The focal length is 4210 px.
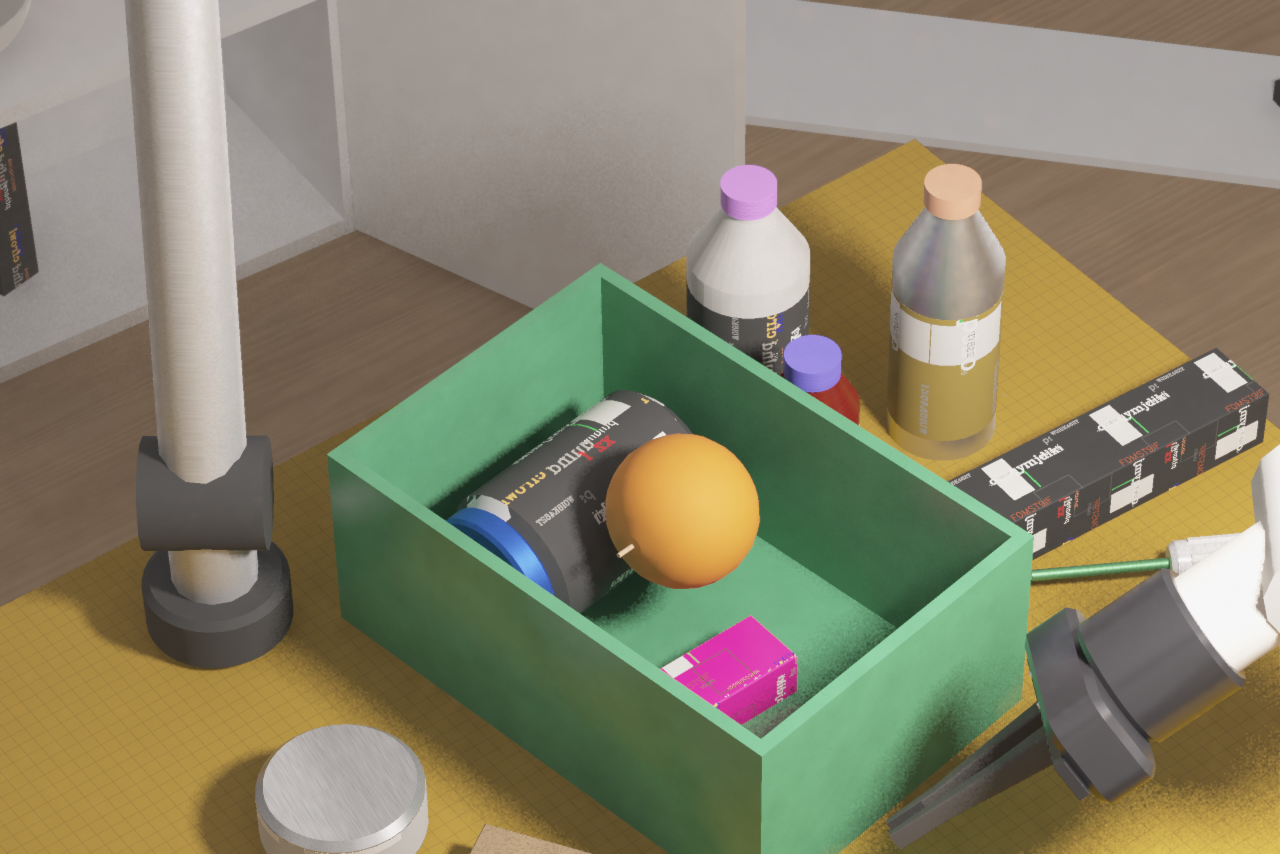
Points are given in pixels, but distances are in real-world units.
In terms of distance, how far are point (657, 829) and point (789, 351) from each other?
0.270 metres

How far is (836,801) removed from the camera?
2071 millimetres

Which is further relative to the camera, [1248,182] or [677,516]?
[1248,182]

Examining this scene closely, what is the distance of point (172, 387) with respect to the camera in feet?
6.905

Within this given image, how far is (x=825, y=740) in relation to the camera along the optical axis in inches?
79.90

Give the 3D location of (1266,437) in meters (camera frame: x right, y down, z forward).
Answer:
(0.344, 0.006, 2.312)

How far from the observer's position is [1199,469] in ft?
7.505

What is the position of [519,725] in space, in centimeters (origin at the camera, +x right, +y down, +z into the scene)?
(-6.1, 15.2, 214.4)

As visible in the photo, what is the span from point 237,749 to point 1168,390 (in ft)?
1.779

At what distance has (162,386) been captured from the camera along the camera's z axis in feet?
6.917

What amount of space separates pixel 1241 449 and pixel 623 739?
429 mm

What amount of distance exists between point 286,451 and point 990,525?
130.4 cm

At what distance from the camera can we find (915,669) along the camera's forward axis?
6.774 ft

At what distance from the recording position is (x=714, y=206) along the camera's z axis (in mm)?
3228

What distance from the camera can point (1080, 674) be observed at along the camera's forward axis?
76.52 inches

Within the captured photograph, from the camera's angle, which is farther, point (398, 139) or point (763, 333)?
point (398, 139)

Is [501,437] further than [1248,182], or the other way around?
[1248,182]
